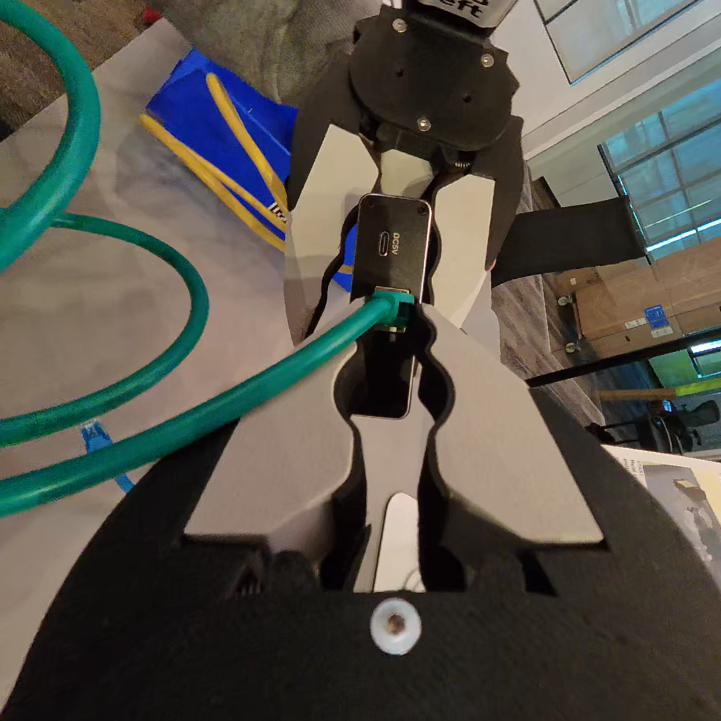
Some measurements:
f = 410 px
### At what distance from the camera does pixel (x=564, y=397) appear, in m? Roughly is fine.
around 3.38m

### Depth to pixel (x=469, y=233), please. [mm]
around 173mm

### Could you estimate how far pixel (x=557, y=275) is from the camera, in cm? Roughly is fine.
around 433cm

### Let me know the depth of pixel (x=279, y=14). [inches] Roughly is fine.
around 8in

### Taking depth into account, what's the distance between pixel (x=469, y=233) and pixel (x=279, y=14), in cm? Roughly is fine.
around 16cm

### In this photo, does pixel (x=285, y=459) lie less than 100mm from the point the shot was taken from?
yes

